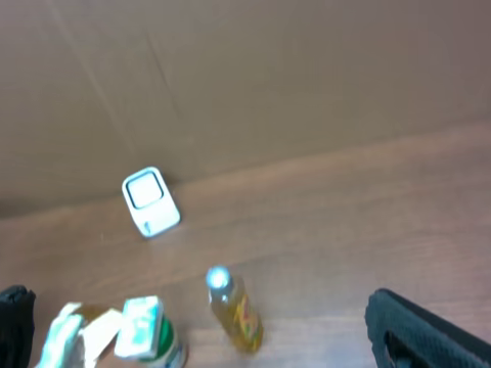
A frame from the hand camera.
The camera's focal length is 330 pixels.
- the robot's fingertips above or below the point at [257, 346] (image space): above
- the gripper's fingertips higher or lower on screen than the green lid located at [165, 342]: higher
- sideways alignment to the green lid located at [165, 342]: 6.1 centimeters to the left
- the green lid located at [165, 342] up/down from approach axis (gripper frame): 31.3 centimeters down
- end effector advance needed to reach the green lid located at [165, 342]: 24.6 centimeters
